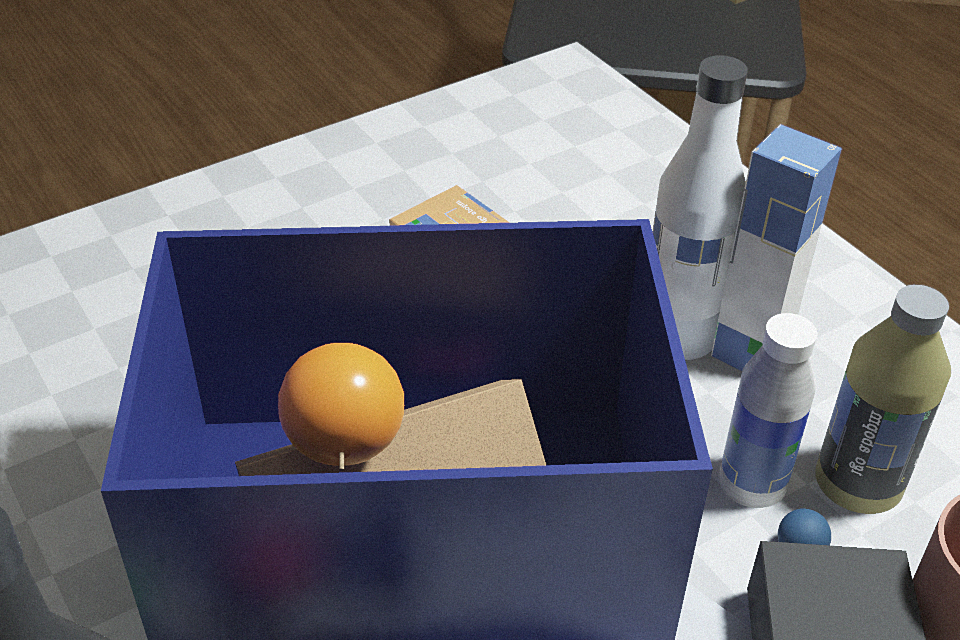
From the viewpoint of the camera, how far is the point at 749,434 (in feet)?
2.502

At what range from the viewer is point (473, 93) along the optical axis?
1165 mm

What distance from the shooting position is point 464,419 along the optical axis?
28.47 inches

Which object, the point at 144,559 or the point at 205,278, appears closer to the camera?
the point at 144,559

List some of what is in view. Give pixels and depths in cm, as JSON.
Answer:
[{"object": "bottle", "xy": [886, 405], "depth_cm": 73.4}]

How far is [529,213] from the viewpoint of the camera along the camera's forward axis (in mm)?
1030

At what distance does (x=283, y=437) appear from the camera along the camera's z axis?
2.744 ft

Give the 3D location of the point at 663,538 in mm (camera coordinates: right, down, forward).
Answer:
(97, 115, 641)

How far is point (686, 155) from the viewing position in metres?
0.803

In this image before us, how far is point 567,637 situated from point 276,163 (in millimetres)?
547

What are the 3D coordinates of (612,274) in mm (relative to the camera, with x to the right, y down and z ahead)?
(84, -29, 771)

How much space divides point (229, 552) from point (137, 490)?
0.212 feet

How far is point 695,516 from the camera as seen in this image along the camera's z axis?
62.9cm

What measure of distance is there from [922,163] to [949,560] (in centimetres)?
186.1

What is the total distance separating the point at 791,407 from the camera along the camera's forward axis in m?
0.737

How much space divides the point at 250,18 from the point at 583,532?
2321mm

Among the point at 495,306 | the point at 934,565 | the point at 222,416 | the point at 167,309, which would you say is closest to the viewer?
the point at 934,565

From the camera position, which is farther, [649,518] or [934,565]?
[934,565]
